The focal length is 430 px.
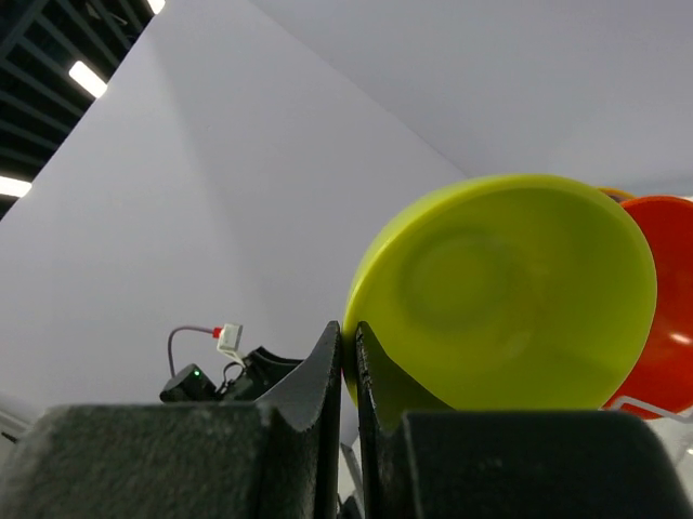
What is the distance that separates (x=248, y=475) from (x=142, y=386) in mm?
1073

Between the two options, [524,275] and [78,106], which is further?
[78,106]

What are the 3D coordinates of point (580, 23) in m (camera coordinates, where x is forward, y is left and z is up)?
(0.495, -0.265, 0.286)

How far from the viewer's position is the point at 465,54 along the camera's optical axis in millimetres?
672

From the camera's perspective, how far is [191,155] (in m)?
0.943

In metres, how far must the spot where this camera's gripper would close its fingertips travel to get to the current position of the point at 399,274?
0.037

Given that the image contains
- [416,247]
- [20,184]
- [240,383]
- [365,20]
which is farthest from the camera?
[20,184]

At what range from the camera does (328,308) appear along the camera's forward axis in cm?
103.3

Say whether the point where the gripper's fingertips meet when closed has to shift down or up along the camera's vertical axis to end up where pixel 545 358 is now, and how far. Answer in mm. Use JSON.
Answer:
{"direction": "down", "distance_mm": 21}

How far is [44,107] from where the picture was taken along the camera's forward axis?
2.632 meters

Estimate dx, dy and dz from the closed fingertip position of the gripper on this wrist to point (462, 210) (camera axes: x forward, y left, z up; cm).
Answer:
(1.4, -4.3, 3.9)

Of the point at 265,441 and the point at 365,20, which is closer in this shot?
the point at 265,441

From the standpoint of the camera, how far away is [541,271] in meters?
0.172

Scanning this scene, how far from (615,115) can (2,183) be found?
3285mm

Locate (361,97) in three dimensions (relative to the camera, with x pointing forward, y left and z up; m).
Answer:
(1.012, -0.014, 0.402)

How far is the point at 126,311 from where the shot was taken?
3.081 ft

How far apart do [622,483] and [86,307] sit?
1.081 m

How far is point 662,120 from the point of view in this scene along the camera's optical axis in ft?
1.779

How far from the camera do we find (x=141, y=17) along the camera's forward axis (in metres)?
2.925

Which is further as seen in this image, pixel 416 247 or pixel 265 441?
pixel 416 247

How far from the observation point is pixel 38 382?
2.993 feet

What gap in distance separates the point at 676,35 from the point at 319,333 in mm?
832

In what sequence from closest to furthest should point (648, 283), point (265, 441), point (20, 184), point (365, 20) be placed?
point (265, 441) < point (648, 283) < point (365, 20) < point (20, 184)

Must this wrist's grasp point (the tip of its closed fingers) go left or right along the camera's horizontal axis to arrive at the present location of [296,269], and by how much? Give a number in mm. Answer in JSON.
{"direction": "left", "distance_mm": 138}

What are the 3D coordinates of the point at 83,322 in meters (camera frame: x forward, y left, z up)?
(0.923, 0.594, -0.124)

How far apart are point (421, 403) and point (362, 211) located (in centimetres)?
96.8

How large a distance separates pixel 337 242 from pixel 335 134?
0.839 feet
